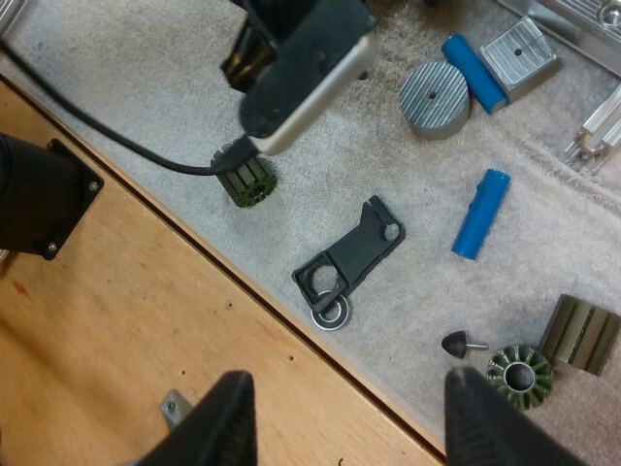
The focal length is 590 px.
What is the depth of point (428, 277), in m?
0.439
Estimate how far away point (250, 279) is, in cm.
48.9
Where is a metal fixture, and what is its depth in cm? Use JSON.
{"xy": [520, 371], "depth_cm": 37.5}
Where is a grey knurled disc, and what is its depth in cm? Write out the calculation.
Location: (434, 97)
Opposite edges: (416, 69), (456, 131)
Size in pixels = sqrt((456 - 416)^2 + (131 - 69)^2) = 74 px
Real size: about 5.4 cm
Depth = focal length * real size / size in pixels = 590 * 5.4 / 74 = 43.1 cm
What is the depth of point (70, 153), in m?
0.571
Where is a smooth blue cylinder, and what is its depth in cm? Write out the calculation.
Location: (492, 188)
Opposite edges: (462, 255), (500, 171)
Size in pixels = sqrt((500 - 462)^2 + (255 - 171)^2) = 92 px
Real size: about 6.5 cm
Depth = focal length * real size / size in pixels = 590 * 6.5 / 92 = 41.7 cm
